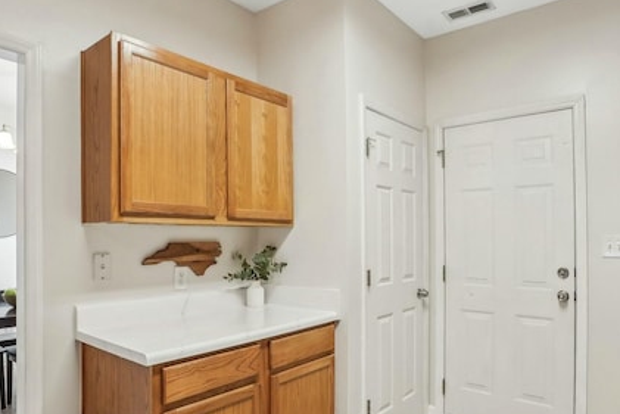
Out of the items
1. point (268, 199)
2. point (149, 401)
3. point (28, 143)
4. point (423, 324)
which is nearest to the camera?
point (149, 401)

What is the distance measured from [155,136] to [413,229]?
175 cm

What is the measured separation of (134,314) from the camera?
2.19 meters

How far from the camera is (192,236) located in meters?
2.52

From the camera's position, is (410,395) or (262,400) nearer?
(262,400)

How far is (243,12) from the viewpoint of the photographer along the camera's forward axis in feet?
9.52

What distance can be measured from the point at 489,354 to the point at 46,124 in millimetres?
2792

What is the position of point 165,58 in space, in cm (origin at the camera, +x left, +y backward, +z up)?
(65, -209, 67)

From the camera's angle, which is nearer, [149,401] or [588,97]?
[149,401]

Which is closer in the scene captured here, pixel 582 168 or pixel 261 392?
pixel 261 392

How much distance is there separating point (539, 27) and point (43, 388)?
10.8 ft

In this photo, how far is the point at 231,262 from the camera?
2.73 metres

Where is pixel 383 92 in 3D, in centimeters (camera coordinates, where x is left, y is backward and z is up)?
(-45, -280, 70)

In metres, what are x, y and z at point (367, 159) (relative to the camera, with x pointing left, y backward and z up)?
(-0.33, -2.61, 0.27)

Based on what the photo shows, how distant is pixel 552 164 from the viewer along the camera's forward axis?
2713 millimetres

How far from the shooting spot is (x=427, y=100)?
3240 mm

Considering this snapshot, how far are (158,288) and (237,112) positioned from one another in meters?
0.99

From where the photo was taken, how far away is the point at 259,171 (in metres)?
2.49

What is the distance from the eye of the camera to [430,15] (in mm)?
2969

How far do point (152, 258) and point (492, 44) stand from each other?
2491mm

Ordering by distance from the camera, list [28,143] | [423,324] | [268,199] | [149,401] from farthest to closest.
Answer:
[423,324], [268,199], [28,143], [149,401]

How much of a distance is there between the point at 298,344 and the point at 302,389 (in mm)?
233

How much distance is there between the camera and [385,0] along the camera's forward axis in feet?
9.18
